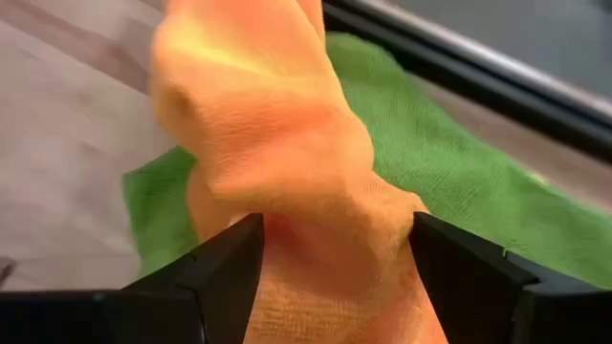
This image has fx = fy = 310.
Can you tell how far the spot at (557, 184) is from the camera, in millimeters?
The depth is 198 millimeters.
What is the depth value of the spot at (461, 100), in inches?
Roughly 8.1 inches from the viewpoint.
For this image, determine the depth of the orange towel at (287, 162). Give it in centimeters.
The depth is 11.1 centimeters.
